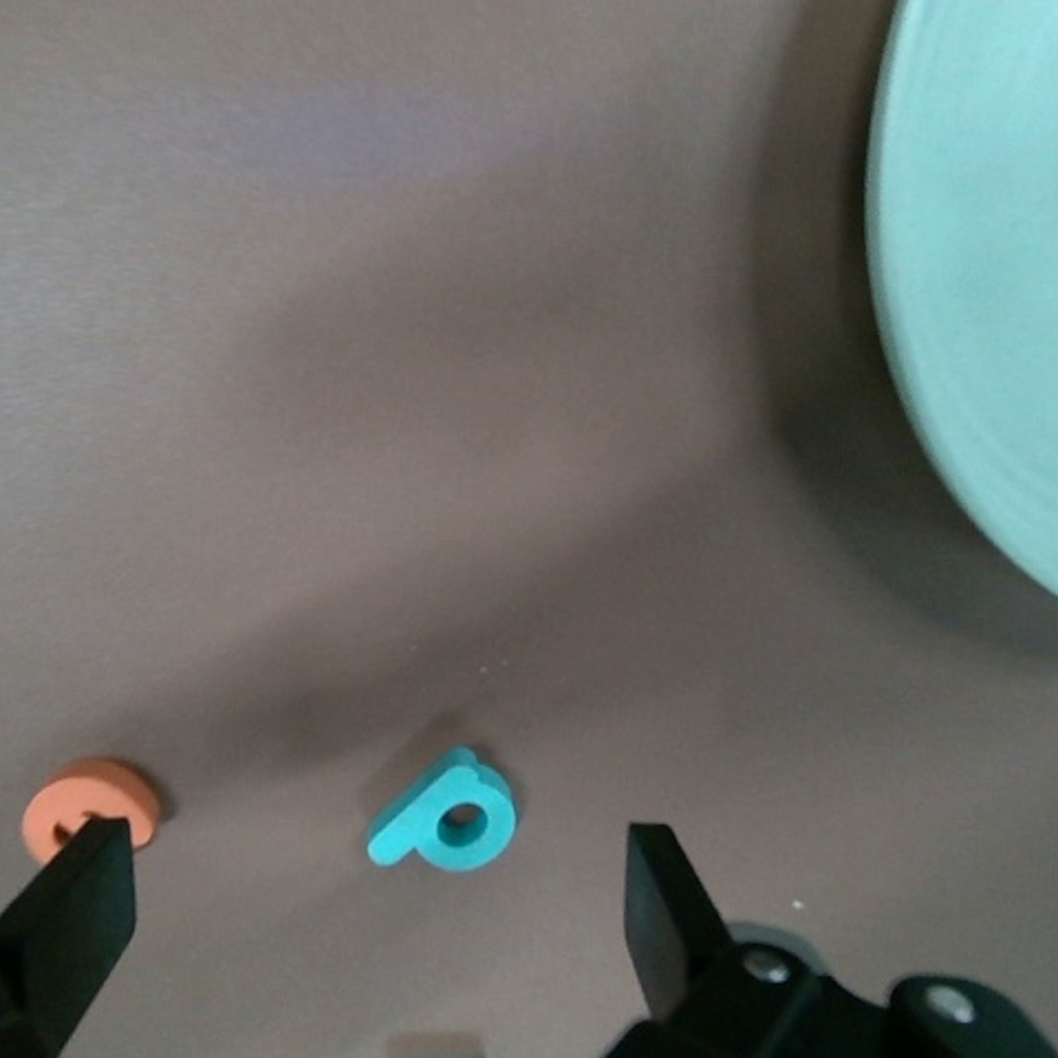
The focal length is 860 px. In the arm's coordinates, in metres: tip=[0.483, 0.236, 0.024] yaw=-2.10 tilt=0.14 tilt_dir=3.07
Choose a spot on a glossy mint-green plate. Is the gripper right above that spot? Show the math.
Glossy mint-green plate: at (1008, 111)
Where the gripper would land: (386, 762)
Error right in the image ≈ 0.122 m
Error up in the image ≈ 0.135 m
Image right, in the arm's axes = (cos(yaw), sin(yaw)) = (cos(-2.10), sin(-2.10)) = (-0.505, -0.863)
Image up, in the arm's axes = (-sin(yaw), cos(yaw)) = (0.863, -0.505)
Move = error right * image right + error up * image up = 0.122 * (-0.505, -0.863) + 0.135 * (0.863, -0.505) = (0.055, -0.173) m
Goal = tip + move = (0.483, 0.236) + (0.055, -0.173) = (0.538, 0.063) m
Length of the move = sqrt(0.055^2 + (-0.173)^2) = 0.182 m
Lined up (within 0.02 m)? 0.182 >= 0.02, so no
